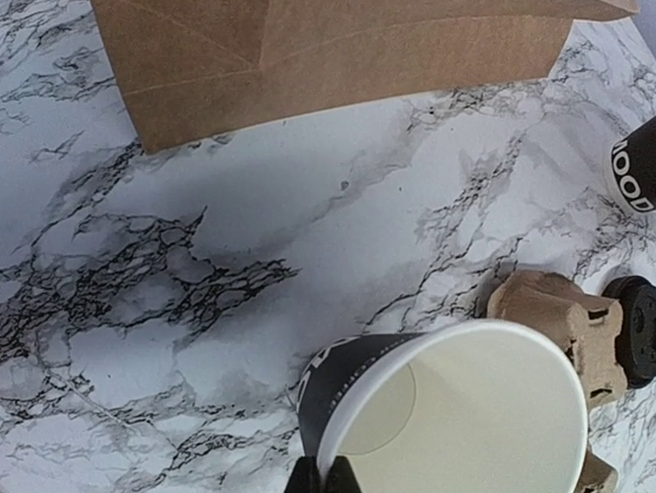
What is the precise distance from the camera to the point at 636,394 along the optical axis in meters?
0.245

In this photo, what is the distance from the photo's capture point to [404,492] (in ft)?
0.464

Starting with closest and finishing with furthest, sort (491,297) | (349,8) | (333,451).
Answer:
(333,451) → (349,8) → (491,297)

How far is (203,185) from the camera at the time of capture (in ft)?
0.664

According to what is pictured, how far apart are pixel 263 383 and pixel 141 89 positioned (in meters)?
0.147

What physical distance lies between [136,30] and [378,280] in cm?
16.5

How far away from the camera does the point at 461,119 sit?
252 mm

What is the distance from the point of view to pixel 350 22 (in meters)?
0.158

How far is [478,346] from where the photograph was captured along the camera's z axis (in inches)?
4.66

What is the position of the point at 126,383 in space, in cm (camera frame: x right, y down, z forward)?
(-10.0, 6.7, 17.1)

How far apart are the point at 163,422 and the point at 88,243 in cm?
9.9

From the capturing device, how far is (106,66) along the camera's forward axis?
0.204 m

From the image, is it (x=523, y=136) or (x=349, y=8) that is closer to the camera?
(x=349, y=8)

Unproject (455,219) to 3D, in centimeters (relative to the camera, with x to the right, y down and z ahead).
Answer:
(7.7, -1.6, 23.3)

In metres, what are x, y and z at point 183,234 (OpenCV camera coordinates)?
(-0.074, -0.007, 0.194)

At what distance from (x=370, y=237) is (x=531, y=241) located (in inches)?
4.61

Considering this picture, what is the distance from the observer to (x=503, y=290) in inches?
8.53

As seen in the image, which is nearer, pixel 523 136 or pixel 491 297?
pixel 491 297

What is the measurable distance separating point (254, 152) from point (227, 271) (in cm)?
6.7

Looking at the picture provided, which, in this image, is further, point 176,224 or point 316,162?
point 316,162

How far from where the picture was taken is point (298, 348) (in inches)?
7.69

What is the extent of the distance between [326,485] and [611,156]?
0.335 meters

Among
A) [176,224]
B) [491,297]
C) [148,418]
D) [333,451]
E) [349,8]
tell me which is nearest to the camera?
[333,451]
